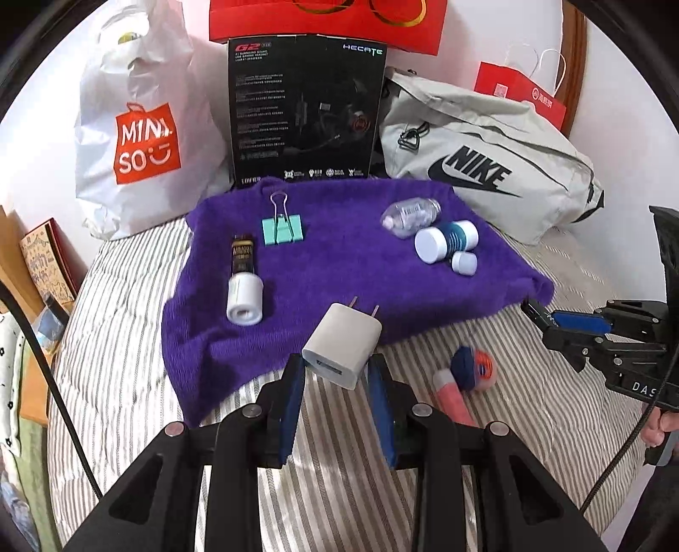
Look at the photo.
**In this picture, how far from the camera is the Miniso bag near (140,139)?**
17.9 centimetres

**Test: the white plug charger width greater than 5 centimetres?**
no

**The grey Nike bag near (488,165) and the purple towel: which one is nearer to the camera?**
the purple towel

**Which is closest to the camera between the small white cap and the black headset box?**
the small white cap

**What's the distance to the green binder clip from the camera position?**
26.2 centimetres

